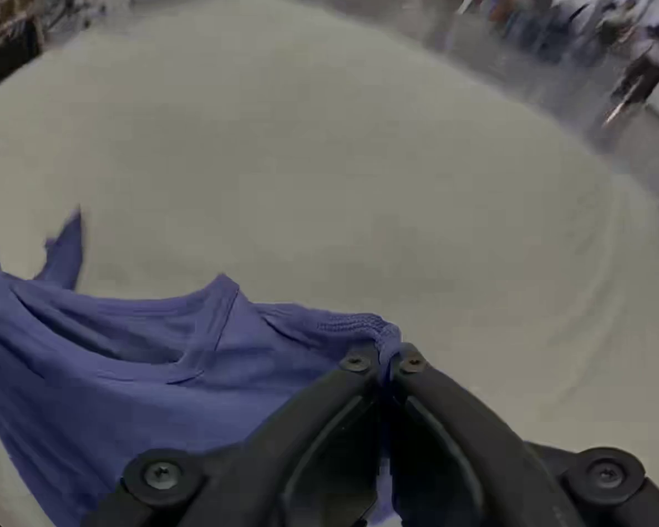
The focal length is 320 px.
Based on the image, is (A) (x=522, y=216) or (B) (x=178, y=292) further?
(A) (x=522, y=216)

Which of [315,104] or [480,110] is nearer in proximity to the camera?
[315,104]

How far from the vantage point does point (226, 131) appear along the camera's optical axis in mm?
517

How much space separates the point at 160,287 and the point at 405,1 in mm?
4734

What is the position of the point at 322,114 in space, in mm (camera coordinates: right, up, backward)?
(-22, 295, -584)

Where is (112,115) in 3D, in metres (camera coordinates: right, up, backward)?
(-0.448, 0.265, -0.494)

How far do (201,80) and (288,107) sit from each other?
226mm

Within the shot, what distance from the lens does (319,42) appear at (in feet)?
2.56

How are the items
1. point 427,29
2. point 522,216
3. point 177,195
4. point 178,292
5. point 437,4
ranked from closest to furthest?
point 178,292 < point 177,195 < point 522,216 < point 427,29 < point 437,4

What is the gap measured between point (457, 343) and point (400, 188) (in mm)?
273

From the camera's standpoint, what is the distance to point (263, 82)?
61.4 cm

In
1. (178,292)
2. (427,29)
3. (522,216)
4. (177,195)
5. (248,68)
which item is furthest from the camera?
(427,29)

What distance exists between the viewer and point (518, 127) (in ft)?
2.41

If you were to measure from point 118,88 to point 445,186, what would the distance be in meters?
0.74

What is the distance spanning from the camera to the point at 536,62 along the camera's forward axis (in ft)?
9.71

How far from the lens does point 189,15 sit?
777 millimetres

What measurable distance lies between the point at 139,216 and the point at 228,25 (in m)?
0.75

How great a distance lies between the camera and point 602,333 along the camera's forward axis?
416 millimetres

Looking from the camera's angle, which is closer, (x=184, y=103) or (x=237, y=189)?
(x=237, y=189)

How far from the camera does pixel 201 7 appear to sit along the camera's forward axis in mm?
836

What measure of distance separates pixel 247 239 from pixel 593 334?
1.920 ft

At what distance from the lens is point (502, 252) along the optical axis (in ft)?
1.57

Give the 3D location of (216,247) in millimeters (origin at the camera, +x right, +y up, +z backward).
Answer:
(-152, 18, -408)
